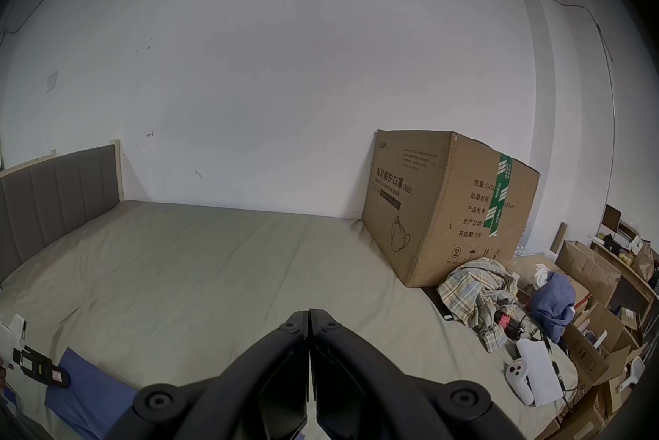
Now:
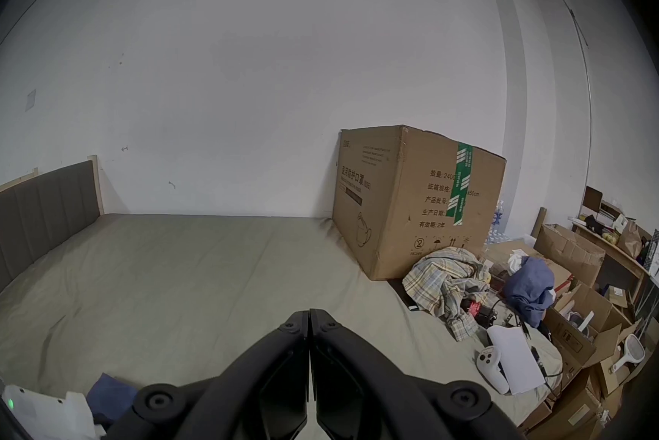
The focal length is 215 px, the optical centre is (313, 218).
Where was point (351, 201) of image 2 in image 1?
[387, 204]
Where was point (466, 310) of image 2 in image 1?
[497, 322]
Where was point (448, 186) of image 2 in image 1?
[488, 197]
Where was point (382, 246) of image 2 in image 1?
[421, 253]
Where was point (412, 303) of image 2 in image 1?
[447, 313]
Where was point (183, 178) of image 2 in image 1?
[210, 169]
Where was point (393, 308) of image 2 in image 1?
[429, 317]
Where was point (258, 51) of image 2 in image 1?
[296, 44]
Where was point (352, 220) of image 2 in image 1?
[387, 224]
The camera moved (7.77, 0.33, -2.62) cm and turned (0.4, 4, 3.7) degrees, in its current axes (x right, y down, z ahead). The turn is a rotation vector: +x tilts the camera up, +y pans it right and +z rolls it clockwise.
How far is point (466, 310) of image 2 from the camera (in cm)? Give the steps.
In image 1: (497, 322)
Lens distortion: too large to triangulate
Depth ≈ 49.3 cm
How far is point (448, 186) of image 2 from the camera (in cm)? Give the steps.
In image 1: (488, 197)
Lens distortion: too large to triangulate
Depth ≈ 59.6 cm
